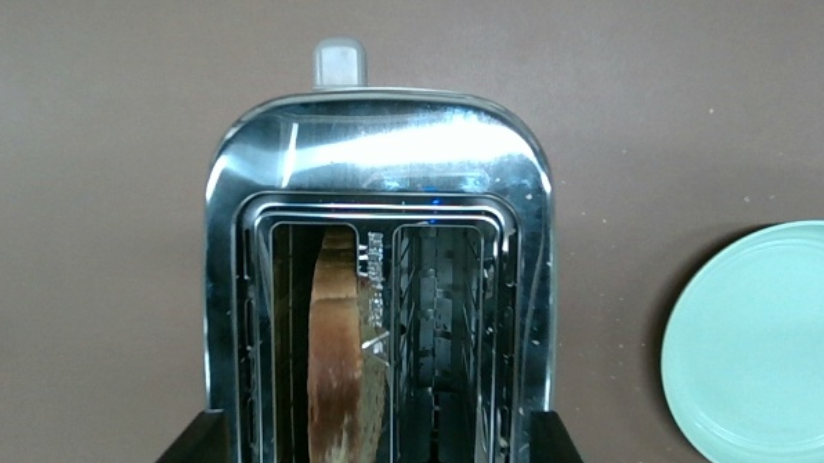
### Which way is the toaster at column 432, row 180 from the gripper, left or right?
right

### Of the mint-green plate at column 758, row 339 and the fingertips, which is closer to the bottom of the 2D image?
the fingertips

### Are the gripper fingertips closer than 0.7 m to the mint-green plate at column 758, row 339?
yes

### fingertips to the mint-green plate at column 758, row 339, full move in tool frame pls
right: 26.6 cm, down: 4.6 cm and forward: 22.9 cm

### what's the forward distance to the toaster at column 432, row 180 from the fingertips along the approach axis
6.0 cm

